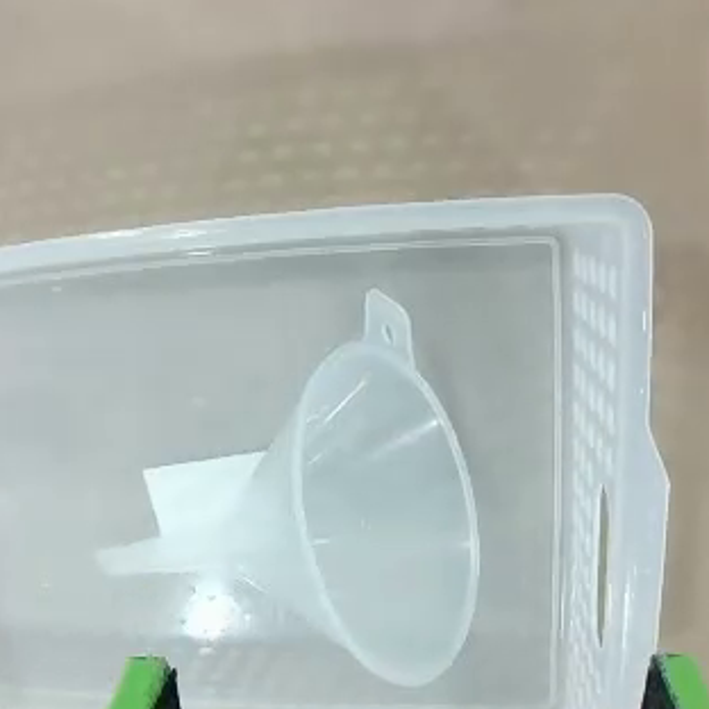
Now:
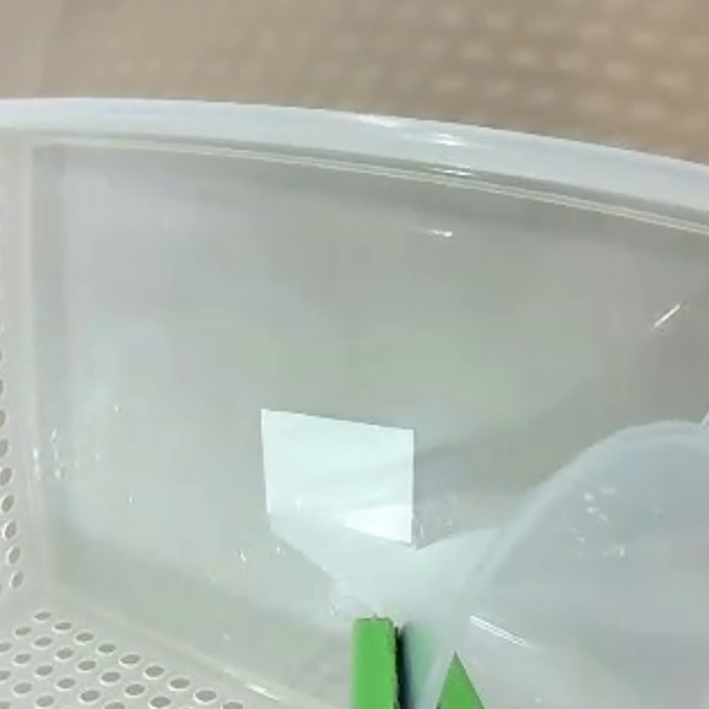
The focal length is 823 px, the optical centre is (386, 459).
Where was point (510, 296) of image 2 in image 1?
[314, 329]
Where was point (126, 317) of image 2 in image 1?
[9, 429]
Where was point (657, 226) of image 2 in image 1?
[408, 249]
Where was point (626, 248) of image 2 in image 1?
[389, 272]
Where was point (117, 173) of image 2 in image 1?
out of view
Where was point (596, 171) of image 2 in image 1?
[364, 222]
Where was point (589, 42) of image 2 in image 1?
[330, 129]
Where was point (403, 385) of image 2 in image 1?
[249, 419]
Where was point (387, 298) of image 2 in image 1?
[222, 356]
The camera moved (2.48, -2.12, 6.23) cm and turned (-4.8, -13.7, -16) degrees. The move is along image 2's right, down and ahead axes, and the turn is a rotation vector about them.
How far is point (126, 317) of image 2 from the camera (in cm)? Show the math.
Same point in image 1: (9, 429)
Lens distortion: too large to triangulate
Depth by eye ≈ 26.3 cm
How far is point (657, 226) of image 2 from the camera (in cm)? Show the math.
Same point in image 1: (408, 249)
Lens distortion: too large to triangulate
Depth by eye ≈ 18.4 cm
